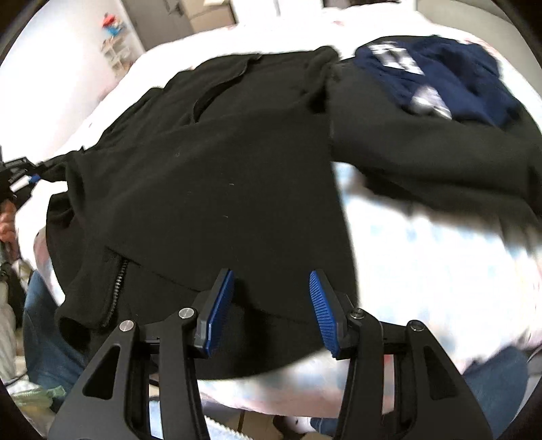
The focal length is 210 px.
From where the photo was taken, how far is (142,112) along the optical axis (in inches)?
15.54

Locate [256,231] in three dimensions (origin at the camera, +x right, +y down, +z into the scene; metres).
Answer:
(-0.009, 0.004, 0.158)

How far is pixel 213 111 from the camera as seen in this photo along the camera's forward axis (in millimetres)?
306

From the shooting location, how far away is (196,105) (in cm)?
32.2

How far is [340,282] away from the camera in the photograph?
13.3 centimetres

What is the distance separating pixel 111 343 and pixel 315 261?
13.1 centimetres

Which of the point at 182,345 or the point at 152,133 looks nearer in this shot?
the point at 182,345

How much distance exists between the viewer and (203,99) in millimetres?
332

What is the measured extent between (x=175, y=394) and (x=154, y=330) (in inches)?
1.28

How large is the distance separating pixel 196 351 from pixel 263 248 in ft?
0.321

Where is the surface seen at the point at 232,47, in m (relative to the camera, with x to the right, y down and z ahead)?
(-0.130, -0.651, 0.552)

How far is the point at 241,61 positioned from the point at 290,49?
154mm

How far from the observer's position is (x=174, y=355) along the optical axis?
53 mm

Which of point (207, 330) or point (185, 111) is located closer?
point (207, 330)

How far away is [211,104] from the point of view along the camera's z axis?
1.061ft

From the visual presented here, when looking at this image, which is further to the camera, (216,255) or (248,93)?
(248,93)

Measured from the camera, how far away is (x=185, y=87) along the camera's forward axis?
392 millimetres
